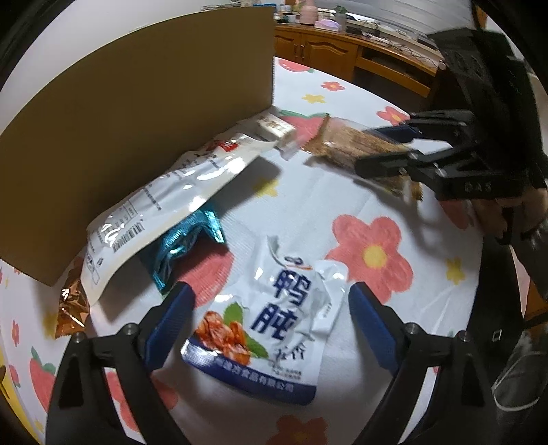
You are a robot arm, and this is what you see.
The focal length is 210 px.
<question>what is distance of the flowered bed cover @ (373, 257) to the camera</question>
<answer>0.128 meters</answer>
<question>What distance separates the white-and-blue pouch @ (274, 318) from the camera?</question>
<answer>0.095 meters</answer>
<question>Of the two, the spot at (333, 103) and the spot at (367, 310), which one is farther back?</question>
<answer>the spot at (333, 103)</answer>
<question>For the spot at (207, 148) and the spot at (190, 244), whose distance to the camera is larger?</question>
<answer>the spot at (207, 148)</answer>
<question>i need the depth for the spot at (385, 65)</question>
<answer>0.764 meters</answer>
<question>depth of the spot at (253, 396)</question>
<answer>0.087 meters</answer>
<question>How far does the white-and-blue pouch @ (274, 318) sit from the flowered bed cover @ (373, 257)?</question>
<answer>0.079 meters</answer>
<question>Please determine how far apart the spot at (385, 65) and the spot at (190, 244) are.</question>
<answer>1.300 meters</answer>
